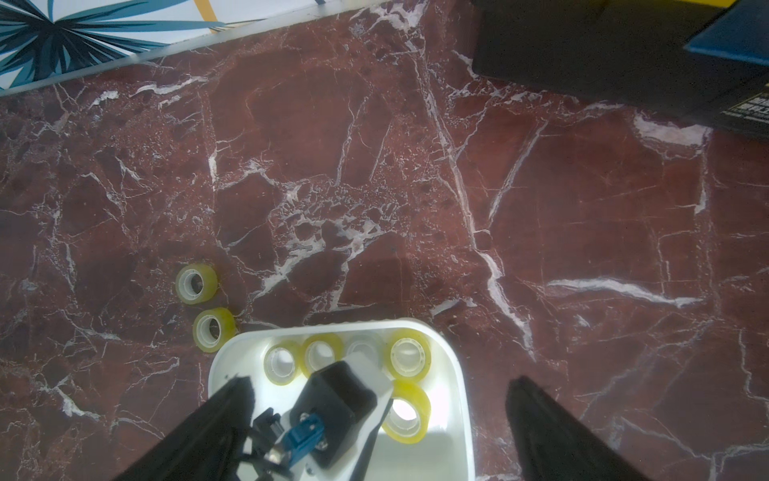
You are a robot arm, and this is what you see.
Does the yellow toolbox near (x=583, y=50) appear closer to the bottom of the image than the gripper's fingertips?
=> No.
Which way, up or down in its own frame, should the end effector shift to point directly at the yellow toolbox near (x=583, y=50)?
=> Up.
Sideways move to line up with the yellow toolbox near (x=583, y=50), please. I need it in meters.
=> Right: 0.164 m.
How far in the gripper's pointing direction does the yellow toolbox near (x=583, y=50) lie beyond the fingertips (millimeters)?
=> 196 mm.
